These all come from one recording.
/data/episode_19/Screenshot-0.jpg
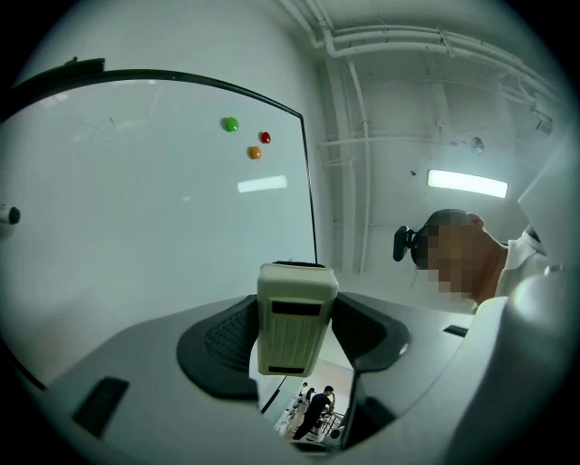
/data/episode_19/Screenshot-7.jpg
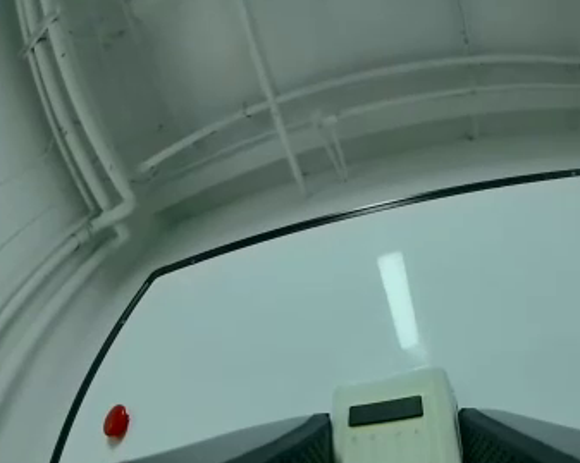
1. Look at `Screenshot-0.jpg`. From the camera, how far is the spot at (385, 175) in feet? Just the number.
5.8
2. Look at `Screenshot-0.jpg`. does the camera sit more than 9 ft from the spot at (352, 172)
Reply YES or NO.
NO.
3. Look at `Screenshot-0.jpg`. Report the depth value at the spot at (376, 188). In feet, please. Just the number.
6.3
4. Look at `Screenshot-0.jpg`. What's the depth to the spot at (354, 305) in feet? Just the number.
0.2
